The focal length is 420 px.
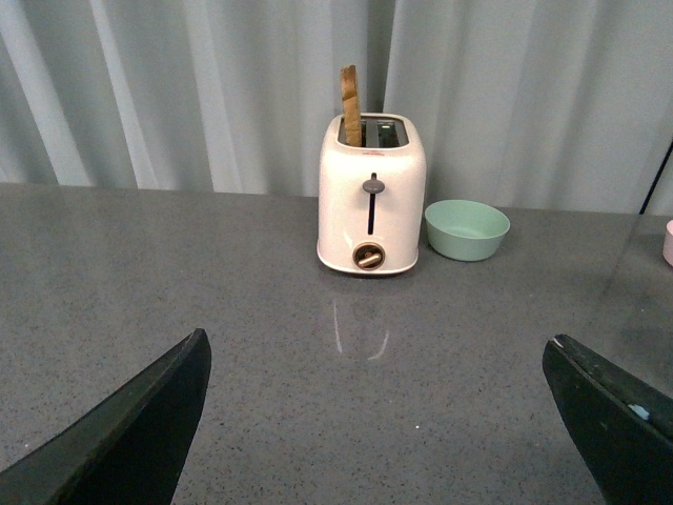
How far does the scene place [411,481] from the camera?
1.061ft

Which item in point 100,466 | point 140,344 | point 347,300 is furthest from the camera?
point 347,300

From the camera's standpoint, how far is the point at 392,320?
0.486 m

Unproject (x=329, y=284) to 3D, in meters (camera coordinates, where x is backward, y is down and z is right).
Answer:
(-0.543, 0.034, -0.008)

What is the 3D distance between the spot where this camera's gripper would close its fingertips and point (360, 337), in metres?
0.365

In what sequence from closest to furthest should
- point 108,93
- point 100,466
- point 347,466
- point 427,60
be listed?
point 100,466, point 347,466, point 427,60, point 108,93

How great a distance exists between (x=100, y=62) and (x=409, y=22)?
496 mm

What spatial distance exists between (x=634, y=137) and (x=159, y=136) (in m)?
0.797

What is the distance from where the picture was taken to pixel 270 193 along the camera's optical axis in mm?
788

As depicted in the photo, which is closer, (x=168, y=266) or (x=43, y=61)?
(x=168, y=266)

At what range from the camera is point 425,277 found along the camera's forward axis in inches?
22.07

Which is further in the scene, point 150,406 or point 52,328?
point 52,328

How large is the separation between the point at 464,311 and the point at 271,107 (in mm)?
464

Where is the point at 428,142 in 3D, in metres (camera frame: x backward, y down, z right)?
(-0.721, -0.199, 0.159)

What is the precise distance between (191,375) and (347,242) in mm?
431

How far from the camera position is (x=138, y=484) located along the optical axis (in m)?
0.072

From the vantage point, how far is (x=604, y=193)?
73.2cm

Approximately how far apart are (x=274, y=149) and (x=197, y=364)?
699mm

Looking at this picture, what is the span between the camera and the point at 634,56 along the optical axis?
24.12 inches

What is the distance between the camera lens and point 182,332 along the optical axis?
462 mm

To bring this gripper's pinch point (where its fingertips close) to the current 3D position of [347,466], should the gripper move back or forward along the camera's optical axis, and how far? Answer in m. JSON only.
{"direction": "forward", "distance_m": 0.231}

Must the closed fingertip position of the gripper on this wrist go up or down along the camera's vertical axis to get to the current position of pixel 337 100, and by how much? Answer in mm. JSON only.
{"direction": "up", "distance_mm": 268}

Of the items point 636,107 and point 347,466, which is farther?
point 636,107

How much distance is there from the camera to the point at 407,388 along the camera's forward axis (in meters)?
0.401

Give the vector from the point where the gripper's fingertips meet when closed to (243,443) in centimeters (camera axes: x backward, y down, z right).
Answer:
(-24.7, 13.3, -8.6)

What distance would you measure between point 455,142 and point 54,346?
637mm

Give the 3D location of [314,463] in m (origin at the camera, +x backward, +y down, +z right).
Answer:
(-0.335, 0.164, -0.017)
